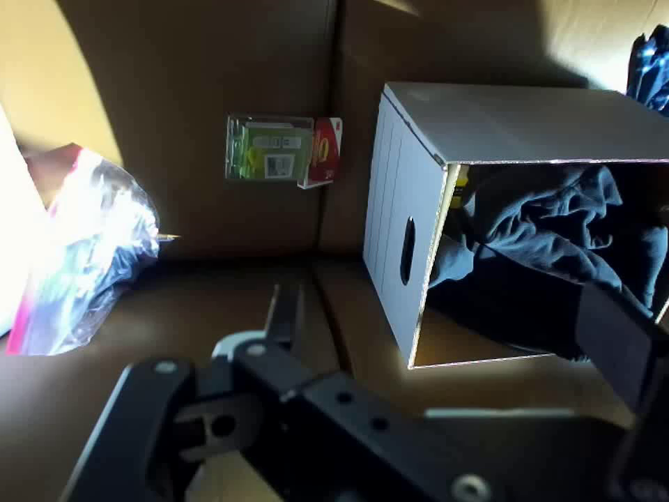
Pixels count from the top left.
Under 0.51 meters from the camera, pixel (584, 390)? No.
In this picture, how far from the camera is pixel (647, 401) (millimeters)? 92 millimeters from the camera.
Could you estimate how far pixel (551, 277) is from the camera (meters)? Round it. The depth is 0.70 meters.
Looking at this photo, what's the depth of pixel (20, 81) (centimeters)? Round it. Pixel (20, 81) sits about 63 centimeters away.
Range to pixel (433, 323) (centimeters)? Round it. The camera is 77 centimeters from pixel (433, 323).
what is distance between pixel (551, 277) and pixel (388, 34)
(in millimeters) It's about 409 millimeters.
